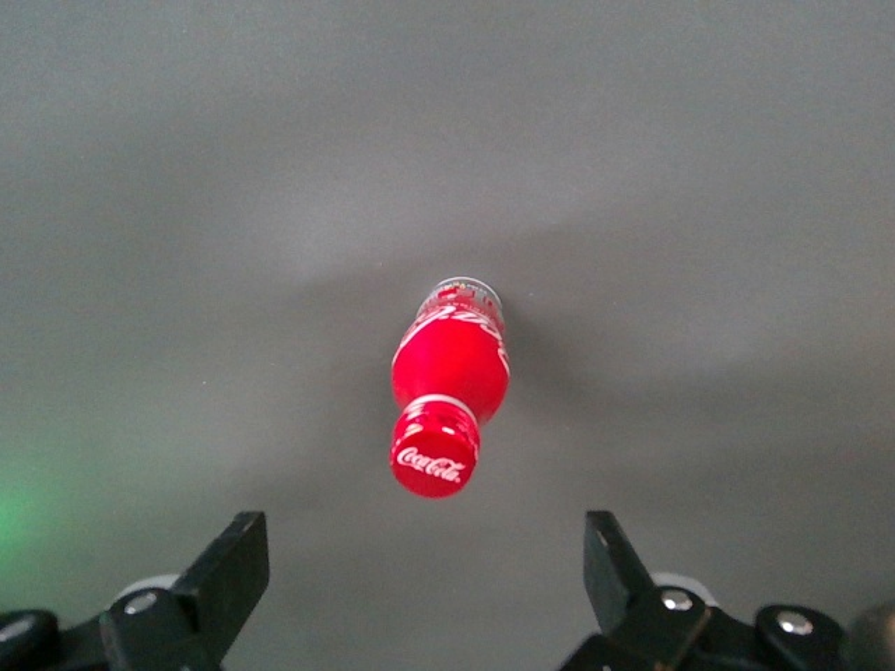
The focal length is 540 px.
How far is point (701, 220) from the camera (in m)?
0.333
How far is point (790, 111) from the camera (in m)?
0.315
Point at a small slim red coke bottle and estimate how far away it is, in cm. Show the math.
Position in the image: (449, 364)
Edges: (393, 386), (506, 388)
Size in the image = sqrt((506 - 393)^2 + (388 - 386)^2) = 113 px
True size ≈ 4.9 cm
Distance = focal length * true size / size in the image = 540 * 4.9 / 113 = 23.4 cm
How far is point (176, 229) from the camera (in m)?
0.344
